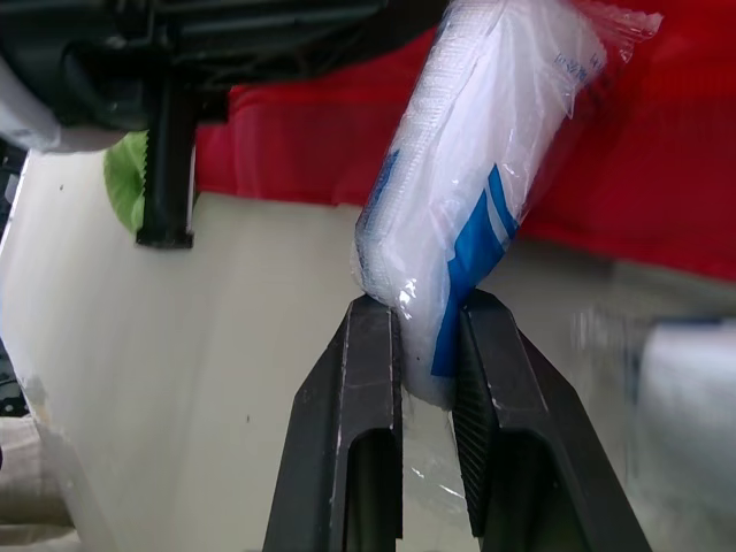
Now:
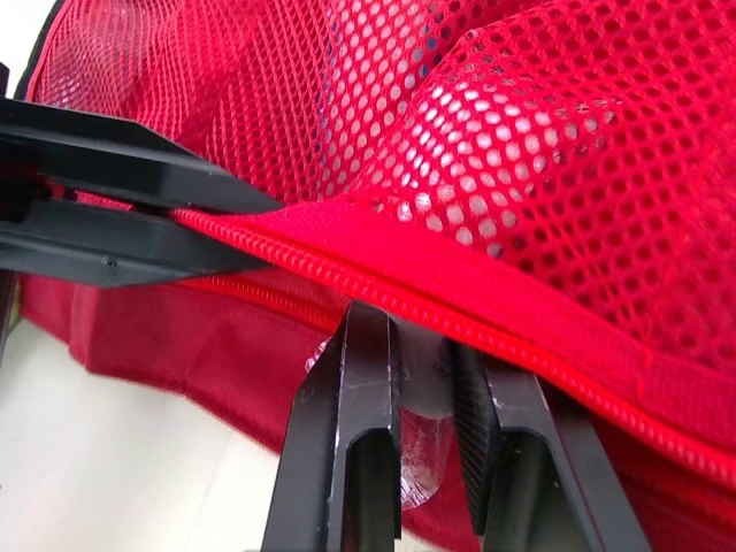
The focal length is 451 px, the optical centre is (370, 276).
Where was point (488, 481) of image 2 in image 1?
on the gripper
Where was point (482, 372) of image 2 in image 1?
on the gripper
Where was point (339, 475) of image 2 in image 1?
on the gripper
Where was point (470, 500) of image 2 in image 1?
on the gripper
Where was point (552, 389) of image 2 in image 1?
on the gripper
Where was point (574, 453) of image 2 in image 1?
on the gripper
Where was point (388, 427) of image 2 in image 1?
on the gripper
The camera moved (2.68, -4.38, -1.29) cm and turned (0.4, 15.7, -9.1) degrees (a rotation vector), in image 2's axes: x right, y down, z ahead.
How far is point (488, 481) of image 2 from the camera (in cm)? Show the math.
Match in image 1: it moves with the camera, so can't triangulate
Estimated depth ≈ 6.3 cm
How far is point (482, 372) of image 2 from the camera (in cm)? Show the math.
Match in image 1: it moves with the camera, so can't triangulate
Estimated depth ≈ 6.4 cm
